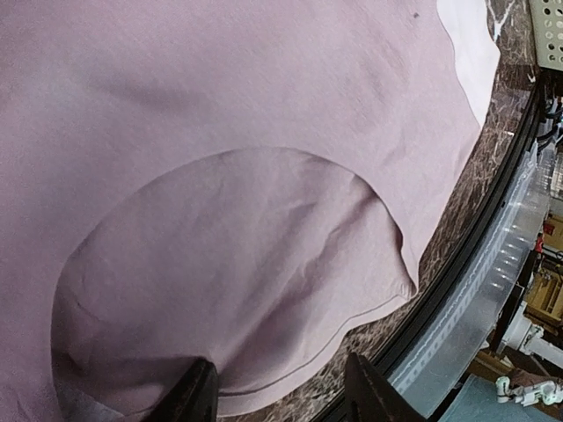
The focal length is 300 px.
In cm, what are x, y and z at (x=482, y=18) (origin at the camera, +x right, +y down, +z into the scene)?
(13.5, -12.6, 13.4)

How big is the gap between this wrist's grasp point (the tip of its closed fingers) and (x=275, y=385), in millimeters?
29

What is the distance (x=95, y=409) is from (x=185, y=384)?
0.115 feet

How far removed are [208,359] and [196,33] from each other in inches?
3.76

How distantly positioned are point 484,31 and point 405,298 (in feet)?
0.59

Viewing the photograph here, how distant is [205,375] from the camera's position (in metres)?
0.08

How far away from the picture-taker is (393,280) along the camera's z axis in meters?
0.15

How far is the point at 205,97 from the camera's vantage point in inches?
2.64

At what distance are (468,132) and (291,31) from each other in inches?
5.30

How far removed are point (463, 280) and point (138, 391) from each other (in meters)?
0.25

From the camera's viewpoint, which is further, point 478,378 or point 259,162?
point 478,378

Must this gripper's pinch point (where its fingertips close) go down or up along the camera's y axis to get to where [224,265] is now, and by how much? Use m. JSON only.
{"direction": "up", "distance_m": 0.039}

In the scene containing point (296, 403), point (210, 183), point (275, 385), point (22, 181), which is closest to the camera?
point (22, 181)

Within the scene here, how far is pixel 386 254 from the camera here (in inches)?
5.27

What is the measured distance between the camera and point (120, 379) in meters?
0.07

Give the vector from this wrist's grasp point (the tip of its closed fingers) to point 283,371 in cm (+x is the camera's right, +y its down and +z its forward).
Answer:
(0.2, 1.2, 2.1)

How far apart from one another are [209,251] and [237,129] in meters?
0.03

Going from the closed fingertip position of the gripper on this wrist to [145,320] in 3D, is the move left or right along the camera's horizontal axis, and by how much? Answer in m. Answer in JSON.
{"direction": "left", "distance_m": 0.038}

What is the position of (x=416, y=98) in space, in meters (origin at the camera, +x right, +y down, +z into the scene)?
(0.061, -0.049, 0.114)

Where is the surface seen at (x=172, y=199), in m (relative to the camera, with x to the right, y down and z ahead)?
(-0.024, -0.003, 0.070)

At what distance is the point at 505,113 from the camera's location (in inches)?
7.51

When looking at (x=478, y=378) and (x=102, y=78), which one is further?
(x=478, y=378)

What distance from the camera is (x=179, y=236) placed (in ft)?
0.24

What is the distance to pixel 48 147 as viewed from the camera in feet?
0.16

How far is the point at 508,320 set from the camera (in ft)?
1.97

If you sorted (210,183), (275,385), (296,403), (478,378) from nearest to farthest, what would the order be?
(210,183) → (275,385) → (296,403) → (478,378)

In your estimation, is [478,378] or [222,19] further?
[478,378]
